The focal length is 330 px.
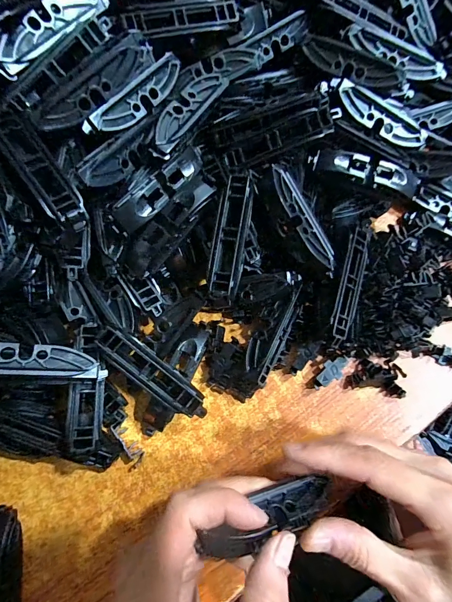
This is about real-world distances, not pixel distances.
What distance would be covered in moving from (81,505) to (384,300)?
9.52 inches

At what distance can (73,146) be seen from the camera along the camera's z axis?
0.209 meters

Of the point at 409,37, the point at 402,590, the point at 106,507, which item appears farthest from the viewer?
the point at 409,37

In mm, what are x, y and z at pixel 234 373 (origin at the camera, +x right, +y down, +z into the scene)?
(6, 49, 224)

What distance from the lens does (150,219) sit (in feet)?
0.655

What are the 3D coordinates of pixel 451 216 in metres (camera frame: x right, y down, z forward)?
(0.174, -0.065, 0.253)

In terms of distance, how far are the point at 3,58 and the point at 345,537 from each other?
301 mm

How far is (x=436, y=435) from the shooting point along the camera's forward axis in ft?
1.761

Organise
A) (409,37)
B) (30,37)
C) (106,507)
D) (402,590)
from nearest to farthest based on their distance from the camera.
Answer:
(402,590)
(30,37)
(106,507)
(409,37)

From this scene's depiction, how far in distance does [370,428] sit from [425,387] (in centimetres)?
5.1

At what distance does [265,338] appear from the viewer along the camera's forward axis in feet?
0.720

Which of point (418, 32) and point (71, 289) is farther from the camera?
point (418, 32)

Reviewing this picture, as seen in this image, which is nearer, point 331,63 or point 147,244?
point 147,244

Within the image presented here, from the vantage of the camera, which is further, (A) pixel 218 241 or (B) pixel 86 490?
(B) pixel 86 490

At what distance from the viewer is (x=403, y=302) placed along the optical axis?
8.87 inches

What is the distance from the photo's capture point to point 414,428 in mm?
224

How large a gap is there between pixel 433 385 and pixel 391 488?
0.364 ft

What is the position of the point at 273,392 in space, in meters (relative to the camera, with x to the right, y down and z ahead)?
(0.033, 0.065, 0.233)

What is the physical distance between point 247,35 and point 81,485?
0.336m

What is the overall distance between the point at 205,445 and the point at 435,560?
0.134m

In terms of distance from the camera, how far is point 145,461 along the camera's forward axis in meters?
0.221

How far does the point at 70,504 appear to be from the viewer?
0.214m

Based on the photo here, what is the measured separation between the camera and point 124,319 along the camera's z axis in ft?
0.706
